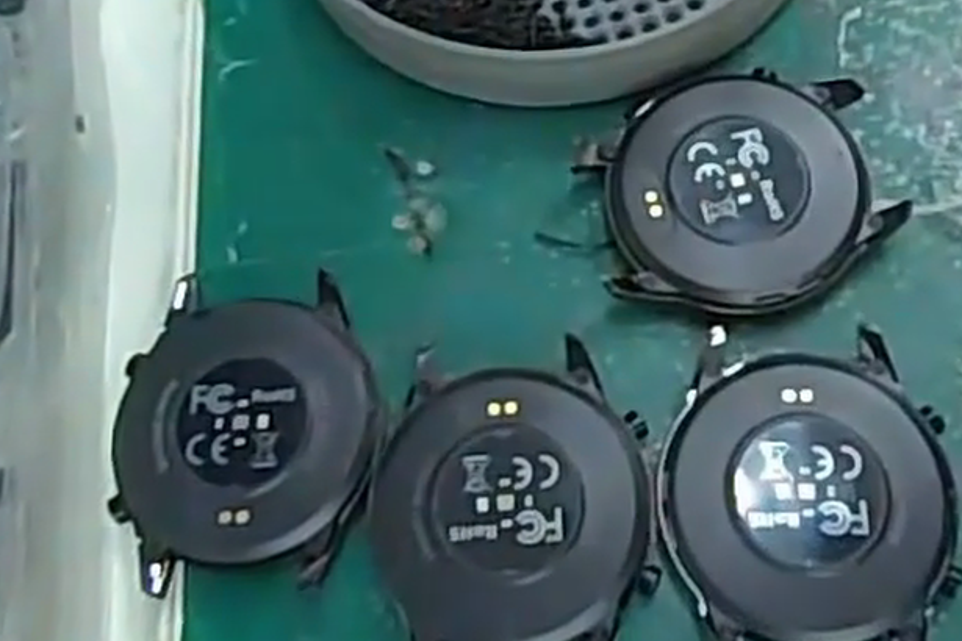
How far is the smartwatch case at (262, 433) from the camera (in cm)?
19.8
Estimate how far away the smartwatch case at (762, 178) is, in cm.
20.7
